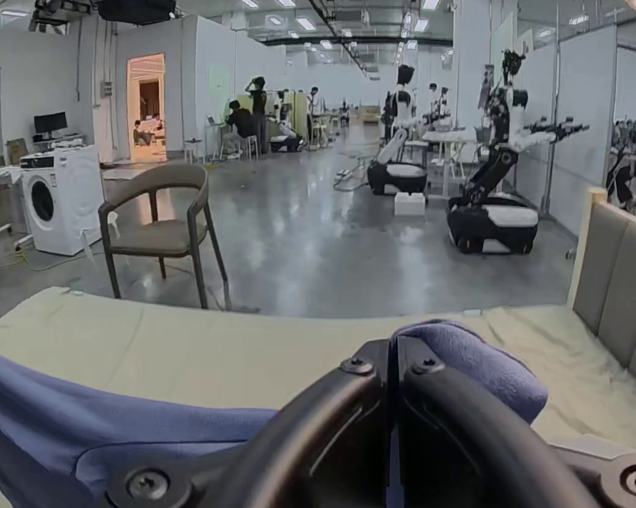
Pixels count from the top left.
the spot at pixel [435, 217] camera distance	3.2 m.
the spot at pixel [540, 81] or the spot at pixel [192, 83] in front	The spot at pixel [540, 81].
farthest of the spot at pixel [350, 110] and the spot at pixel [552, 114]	The spot at pixel [350, 110].
